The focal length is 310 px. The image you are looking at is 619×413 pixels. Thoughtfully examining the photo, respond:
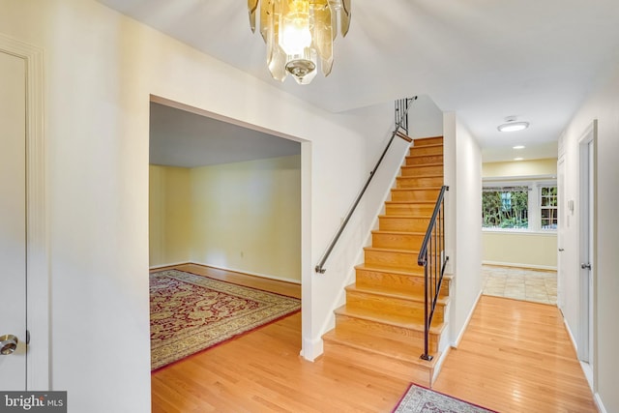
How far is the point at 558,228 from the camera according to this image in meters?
4.16

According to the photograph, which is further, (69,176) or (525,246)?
(525,246)

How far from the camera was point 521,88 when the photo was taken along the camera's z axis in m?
2.35

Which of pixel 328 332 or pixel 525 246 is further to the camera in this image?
pixel 525 246

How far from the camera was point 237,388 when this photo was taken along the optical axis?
2.32 m

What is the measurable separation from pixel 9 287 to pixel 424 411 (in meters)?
2.33

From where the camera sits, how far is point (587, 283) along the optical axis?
2.68 metres

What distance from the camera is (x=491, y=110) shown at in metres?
2.92

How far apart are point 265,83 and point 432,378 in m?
2.56

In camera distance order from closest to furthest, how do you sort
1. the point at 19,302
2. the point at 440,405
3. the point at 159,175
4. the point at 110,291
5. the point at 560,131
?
the point at 19,302, the point at 110,291, the point at 440,405, the point at 560,131, the point at 159,175

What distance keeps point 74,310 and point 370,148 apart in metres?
3.24

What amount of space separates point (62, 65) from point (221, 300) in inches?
147

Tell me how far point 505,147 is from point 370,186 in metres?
2.62

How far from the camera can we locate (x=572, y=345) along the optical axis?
9.78 feet

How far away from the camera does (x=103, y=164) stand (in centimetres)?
140

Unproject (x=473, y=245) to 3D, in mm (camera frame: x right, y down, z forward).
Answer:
(2129, 502, 3994)

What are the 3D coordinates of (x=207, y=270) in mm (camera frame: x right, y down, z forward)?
(-2189, 1370, 6598)

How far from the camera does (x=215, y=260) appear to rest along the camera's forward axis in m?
6.85

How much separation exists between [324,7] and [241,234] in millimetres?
5669

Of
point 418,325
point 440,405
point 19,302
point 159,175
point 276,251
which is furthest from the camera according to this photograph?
point 159,175

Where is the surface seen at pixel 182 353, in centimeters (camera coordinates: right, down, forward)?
(-118, 136, 285)

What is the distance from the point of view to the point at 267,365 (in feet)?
8.73
